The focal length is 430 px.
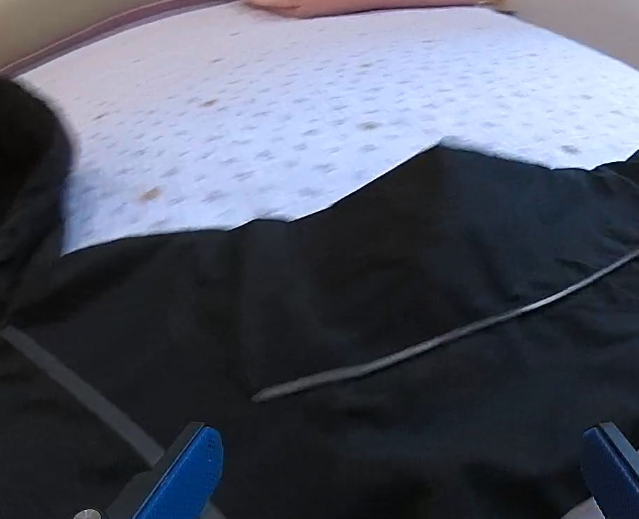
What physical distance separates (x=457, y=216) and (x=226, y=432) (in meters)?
0.15

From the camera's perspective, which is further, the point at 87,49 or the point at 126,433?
the point at 87,49

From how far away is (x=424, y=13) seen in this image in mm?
959

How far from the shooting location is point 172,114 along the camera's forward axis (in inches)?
20.81

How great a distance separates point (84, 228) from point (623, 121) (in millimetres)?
663

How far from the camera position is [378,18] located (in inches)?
35.50

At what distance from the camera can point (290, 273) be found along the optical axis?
8.88 inches

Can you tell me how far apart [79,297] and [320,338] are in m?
0.16

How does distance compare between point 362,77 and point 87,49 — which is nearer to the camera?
point 362,77

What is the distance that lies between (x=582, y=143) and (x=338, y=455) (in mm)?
447

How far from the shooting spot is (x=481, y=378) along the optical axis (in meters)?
0.16

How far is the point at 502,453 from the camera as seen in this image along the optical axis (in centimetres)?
13.0

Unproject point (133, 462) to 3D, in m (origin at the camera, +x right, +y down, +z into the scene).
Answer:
(-0.084, 0.082, 0.159)

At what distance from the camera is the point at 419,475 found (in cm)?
13.1

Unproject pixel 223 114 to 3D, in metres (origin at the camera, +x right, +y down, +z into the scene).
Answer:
(-0.122, -0.176, 0.501)

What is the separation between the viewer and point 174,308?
8.86 inches

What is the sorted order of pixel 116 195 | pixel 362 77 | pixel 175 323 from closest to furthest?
pixel 175 323
pixel 116 195
pixel 362 77

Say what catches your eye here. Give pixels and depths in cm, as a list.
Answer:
- large black hooded jacket (343, 327): 19.3 cm
- bed (343, 102): 49.6 cm
